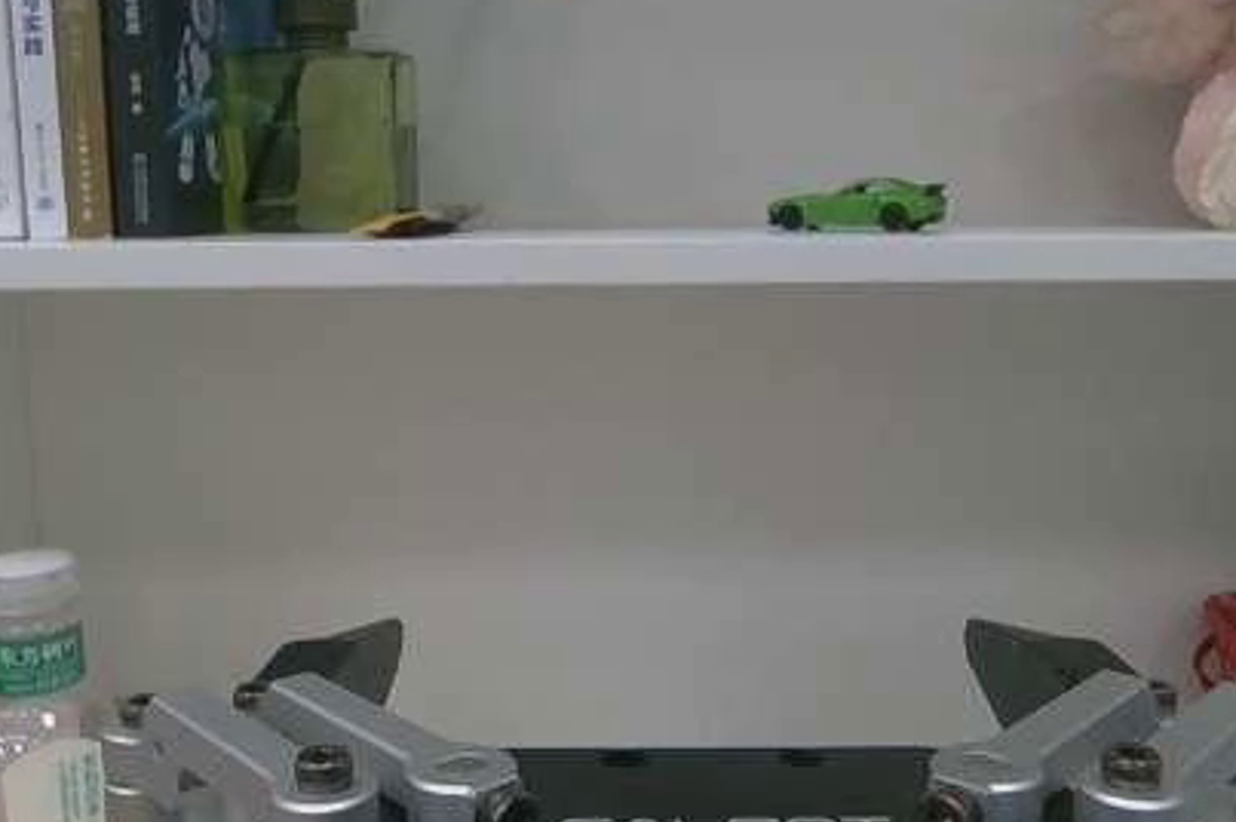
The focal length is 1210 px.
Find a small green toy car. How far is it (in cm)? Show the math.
Location: (857, 207)
Opposite edges: (768, 205), (949, 205)
Apparent size = 949 - 768 = 181 px
Actual size ~ 8.3 cm
Depth = focal length * actual size / apparent size = 1210 * 8.3 / 181 = 55.5 cm
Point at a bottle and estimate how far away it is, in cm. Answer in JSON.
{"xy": [47, 786], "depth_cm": 52.2}
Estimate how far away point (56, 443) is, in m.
0.734
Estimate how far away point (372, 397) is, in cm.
73.2
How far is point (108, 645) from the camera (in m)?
0.752
